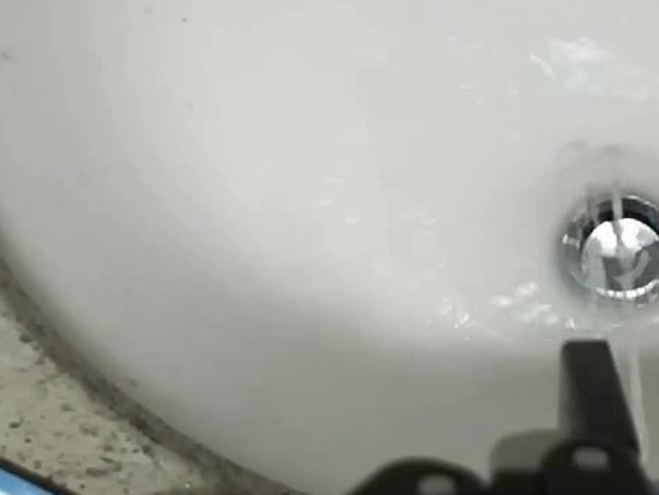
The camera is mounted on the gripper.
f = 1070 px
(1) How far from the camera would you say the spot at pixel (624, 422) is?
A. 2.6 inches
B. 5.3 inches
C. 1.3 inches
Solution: B.
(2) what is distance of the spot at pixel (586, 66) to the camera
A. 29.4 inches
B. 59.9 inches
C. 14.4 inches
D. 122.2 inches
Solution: C.
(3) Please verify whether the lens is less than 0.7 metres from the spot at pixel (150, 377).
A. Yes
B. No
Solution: A.
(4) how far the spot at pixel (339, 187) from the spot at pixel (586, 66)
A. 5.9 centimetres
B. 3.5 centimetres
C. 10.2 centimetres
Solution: C.
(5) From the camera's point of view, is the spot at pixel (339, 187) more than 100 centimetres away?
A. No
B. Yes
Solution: A.
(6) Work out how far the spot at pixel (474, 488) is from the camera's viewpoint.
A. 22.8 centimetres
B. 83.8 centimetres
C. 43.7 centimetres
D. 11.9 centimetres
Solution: D.
